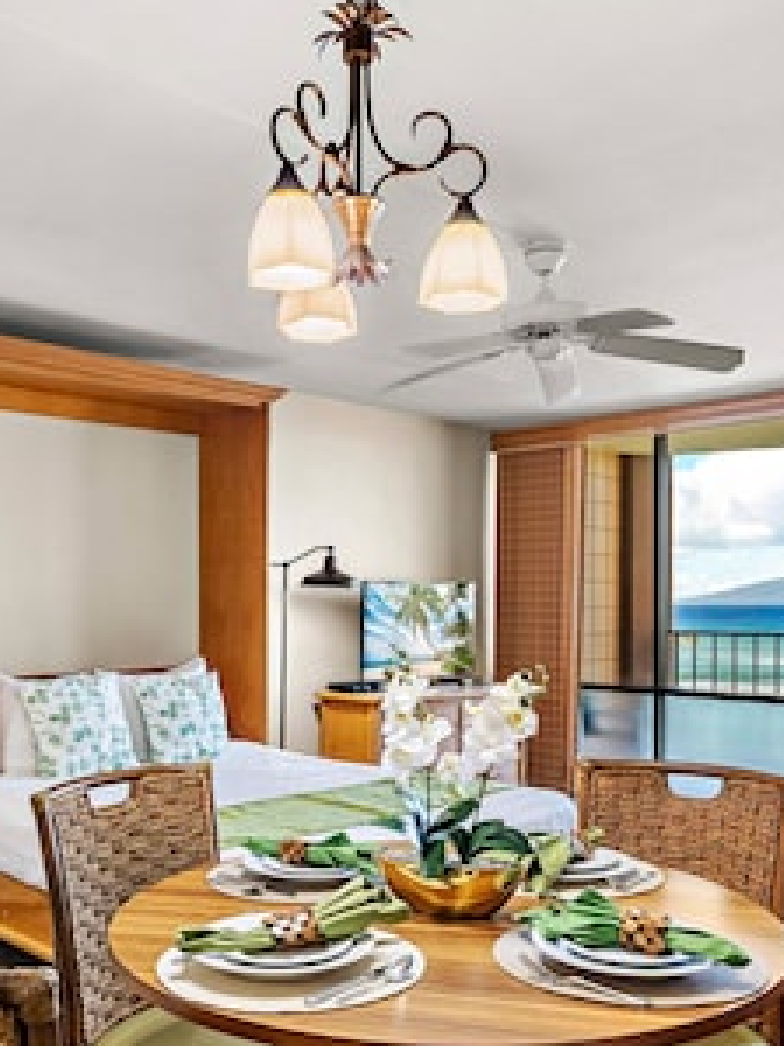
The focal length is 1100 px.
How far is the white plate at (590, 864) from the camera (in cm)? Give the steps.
Edge pixels: (560, 870), (635, 871)
Actual size ≈ 14.5 cm
Size in the image = √((635 - 560)² + (871 - 870)²) = 75 px
Depth = focal length × actual size / size in the image = 1100 × 14.5 / 75 = 212.7 cm
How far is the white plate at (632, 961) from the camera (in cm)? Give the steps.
Edge pixels: (526, 938), (723, 966)
Actual size ≈ 28.1 cm
Size in the image = √((723 - 526)² + (966 - 938)²) = 199 px
Depth = focal length × actual size / size in the image = 1100 × 28.1 / 199 = 155.3 cm
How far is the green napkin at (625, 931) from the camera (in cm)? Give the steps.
Edge pixels: (520, 919), (731, 941)
Actual size ≈ 31.7 cm
Size in the image = √((731 - 520)² + (941 - 919)²) = 212 px
Depth = focal length × actual size / size in the image = 1100 × 31.7 / 212 = 164.5 cm
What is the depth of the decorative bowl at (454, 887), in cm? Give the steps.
Edge pixels: (378, 863), (522, 881)
Actual size ≈ 24.9 cm
Size in the image = √((522 - 378)² + (881 - 863)²) = 145 px
Depth = focal length × actual size / size in the image = 1100 × 24.9 / 145 = 188.9 cm
